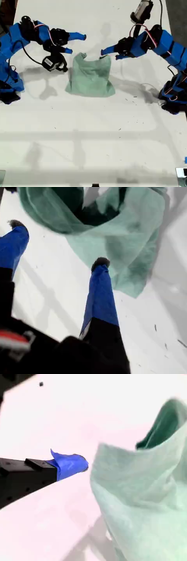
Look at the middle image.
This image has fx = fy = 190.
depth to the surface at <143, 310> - 31.7 centimeters
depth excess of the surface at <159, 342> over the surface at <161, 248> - 5.2 centimeters
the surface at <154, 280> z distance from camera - 28.9 centimeters
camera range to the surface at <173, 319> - 29.0 centimeters
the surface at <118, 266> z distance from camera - 29.2 centimeters
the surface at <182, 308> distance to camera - 27.7 centimeters
